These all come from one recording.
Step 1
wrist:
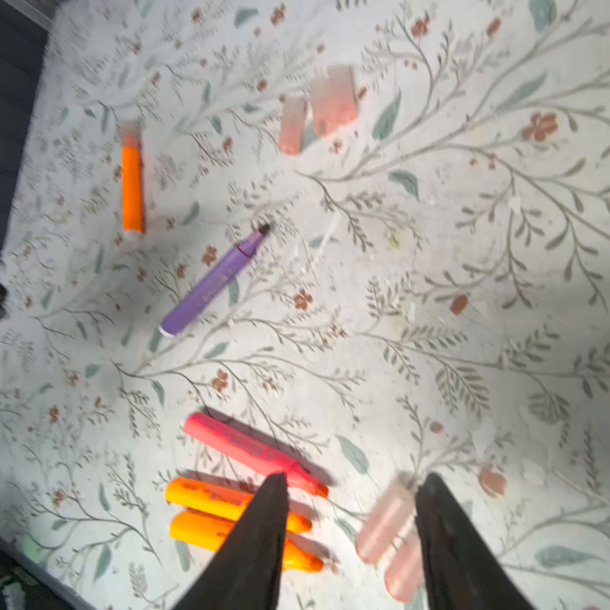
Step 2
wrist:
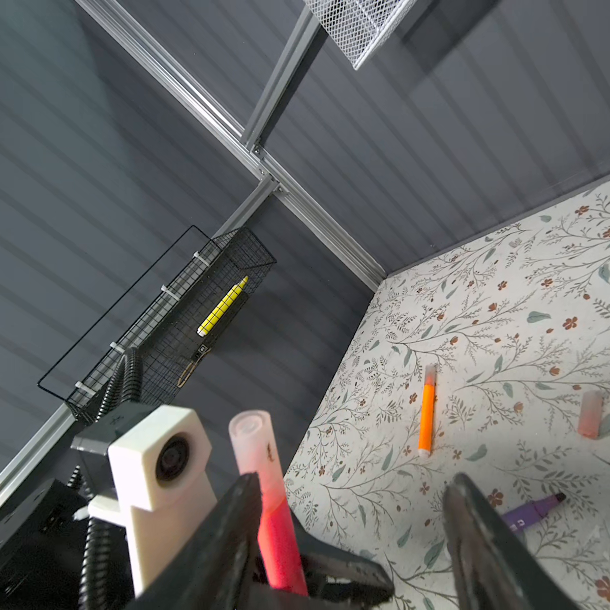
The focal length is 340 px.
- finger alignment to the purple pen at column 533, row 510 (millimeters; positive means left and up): (-157, -197)
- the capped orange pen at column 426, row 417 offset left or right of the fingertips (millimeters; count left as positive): -102
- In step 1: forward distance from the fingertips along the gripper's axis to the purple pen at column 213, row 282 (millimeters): 175
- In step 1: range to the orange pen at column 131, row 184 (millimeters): 339
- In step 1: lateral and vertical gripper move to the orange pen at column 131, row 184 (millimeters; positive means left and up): (216, 29)
